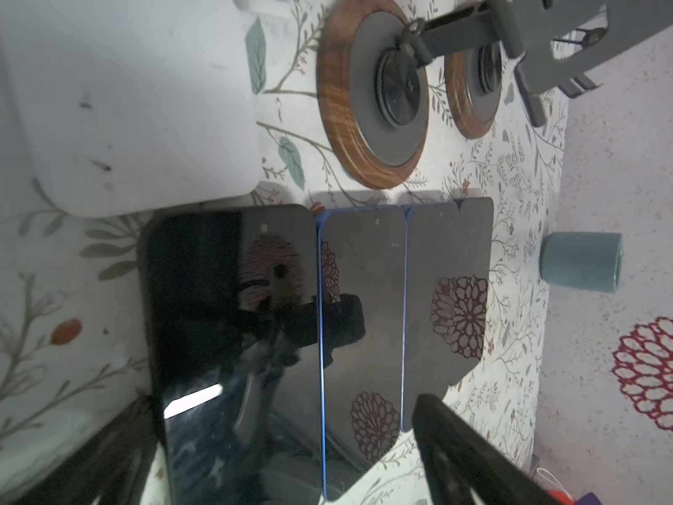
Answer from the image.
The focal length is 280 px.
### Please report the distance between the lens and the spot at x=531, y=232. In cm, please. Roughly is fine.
43

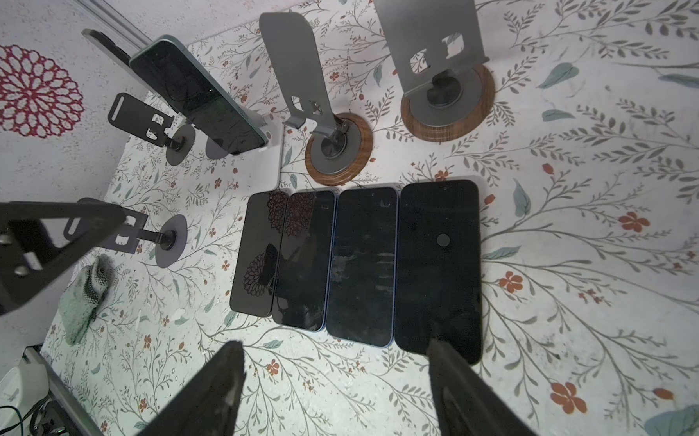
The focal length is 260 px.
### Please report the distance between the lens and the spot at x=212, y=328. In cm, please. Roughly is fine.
35

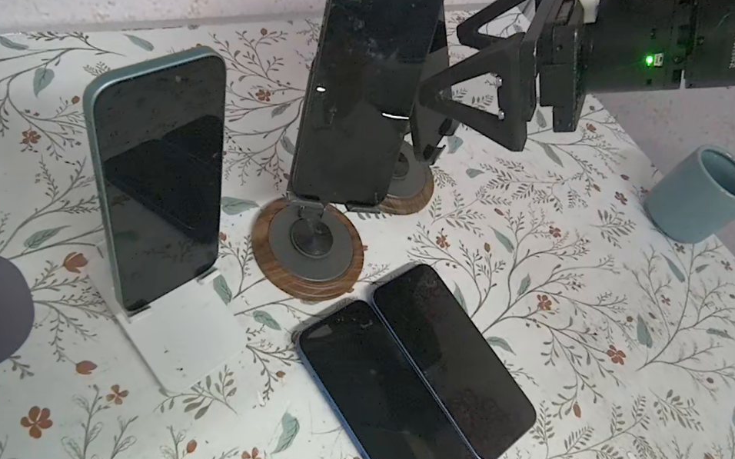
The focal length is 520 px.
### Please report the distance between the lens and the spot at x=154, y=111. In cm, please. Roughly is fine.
23

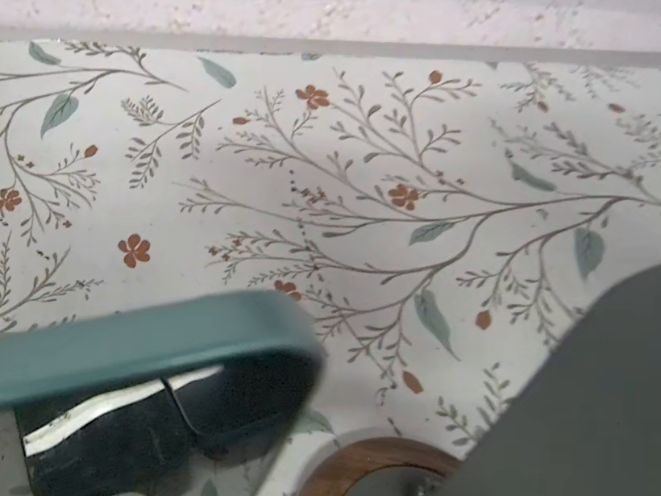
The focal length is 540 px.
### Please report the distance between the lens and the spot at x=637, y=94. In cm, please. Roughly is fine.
42

